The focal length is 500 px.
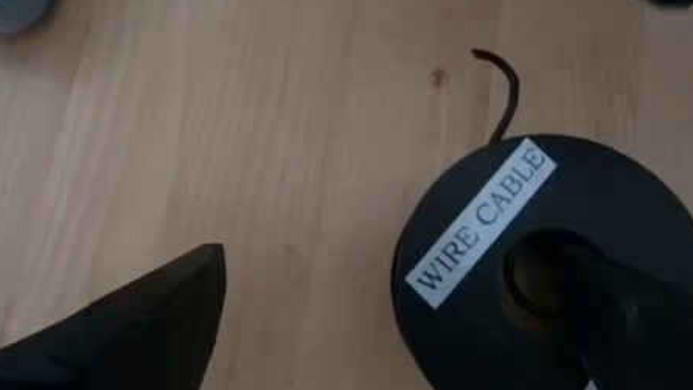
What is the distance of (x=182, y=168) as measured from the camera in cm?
15.2

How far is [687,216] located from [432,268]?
0.06m

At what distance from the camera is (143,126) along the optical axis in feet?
0.51

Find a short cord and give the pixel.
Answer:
(515, 92)

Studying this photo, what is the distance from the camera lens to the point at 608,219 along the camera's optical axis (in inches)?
4.34

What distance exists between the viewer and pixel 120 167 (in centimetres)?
15.3

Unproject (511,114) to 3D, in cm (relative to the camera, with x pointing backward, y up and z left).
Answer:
(-15.0, 2.4, -4.9)

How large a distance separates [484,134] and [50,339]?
0.397ft

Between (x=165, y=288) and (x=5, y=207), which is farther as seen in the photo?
(x=5, y=207)

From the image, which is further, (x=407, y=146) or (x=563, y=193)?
(x=407, y=146)

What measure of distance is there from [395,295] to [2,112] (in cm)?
13.7

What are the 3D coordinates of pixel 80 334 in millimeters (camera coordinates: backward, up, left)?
(-67, -19, 35)

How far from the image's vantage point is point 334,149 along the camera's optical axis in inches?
5.92

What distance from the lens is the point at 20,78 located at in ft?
0.52

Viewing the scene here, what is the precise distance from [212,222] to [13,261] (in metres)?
0.06

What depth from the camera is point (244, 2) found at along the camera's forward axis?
0.525ft

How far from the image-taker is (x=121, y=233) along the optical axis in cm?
14.9

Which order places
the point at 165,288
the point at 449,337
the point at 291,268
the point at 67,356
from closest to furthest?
the point at 67,356 < the point at 165,288 < the point at 449,337 < the point at 291,268
